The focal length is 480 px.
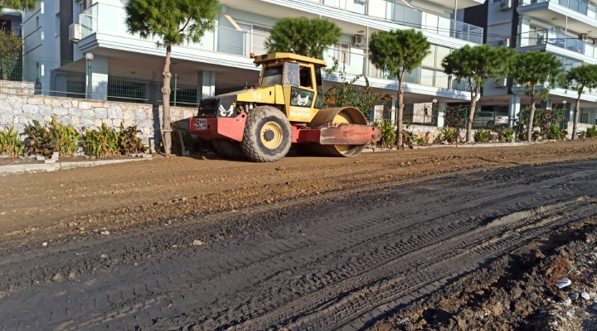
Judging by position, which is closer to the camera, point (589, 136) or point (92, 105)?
point (92, 105)

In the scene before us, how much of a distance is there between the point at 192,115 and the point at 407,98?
57.3 ft

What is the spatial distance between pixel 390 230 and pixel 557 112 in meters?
29.6

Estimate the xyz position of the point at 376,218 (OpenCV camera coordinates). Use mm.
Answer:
(1073, 729, 6602)

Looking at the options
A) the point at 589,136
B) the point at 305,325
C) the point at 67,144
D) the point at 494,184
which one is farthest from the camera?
the point at 589,136

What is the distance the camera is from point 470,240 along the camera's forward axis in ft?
18.5

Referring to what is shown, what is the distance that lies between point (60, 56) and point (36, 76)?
67.0 inches

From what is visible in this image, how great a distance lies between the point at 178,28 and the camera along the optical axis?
546 inches

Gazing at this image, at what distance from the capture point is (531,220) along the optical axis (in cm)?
664

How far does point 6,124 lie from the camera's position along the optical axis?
43.5ft

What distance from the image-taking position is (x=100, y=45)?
16797mm

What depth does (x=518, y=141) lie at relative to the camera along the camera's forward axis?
28109 mm

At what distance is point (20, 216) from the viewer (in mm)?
6641

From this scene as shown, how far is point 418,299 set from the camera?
3.96 metres

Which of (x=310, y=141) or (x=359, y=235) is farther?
(x=310, y=141)

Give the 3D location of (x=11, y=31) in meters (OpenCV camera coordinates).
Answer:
(-19.58, -9.18, 32.50)

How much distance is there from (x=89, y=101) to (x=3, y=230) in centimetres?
955

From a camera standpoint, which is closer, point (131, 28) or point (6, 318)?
point (6, 318)

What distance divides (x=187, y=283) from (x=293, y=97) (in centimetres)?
965

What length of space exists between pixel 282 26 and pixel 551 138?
20.7 m

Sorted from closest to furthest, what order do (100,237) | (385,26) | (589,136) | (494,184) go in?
1. (100,237)
2. (494,184)
3. (385,26)
4. (589,136)

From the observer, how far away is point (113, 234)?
570 centimetres

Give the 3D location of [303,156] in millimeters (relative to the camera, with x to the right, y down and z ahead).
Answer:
(167, -270, 14781)
